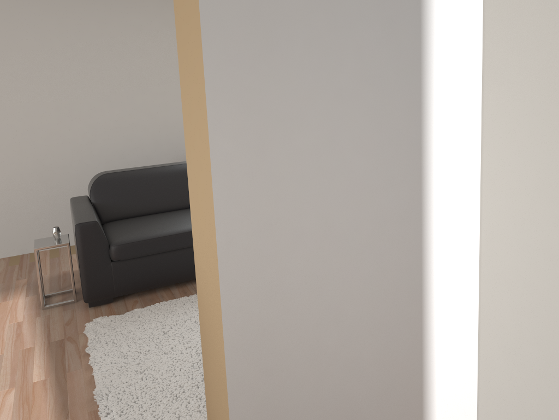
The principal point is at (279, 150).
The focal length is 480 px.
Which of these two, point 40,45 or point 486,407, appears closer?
point 486,407

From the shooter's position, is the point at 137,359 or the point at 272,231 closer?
the point at 272,231

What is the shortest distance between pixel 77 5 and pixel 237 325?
4.25 meters

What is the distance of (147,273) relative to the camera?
3604mm

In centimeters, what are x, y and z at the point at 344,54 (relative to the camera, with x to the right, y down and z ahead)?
(18, -27, 136)

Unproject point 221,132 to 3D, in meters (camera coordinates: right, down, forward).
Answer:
(-0.15, -0.05, 1.23)

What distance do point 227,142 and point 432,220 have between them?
2.49 feet

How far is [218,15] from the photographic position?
119cm

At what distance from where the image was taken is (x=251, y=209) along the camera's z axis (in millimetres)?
1293

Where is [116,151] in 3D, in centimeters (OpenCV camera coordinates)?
(-168, 1, 497)

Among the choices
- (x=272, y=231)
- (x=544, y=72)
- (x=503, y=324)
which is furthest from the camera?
(x=272, y=231)

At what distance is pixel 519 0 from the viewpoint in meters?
0.50

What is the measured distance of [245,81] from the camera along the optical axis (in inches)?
48.9

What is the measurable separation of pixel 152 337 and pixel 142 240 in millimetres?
769

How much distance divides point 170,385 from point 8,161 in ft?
10.1

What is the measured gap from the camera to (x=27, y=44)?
4.51 m

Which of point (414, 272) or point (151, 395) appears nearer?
point (414, 272)

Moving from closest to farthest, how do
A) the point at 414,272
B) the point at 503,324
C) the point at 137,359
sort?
1. the point at 503,324
2. the point at 414,272
3. the point at 137,359

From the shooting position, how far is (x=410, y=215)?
5.04 feet

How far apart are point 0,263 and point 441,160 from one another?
4410 mm

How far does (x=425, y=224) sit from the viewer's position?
1.57 meters

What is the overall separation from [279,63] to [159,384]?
6.67 ft

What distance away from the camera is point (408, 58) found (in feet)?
4.79
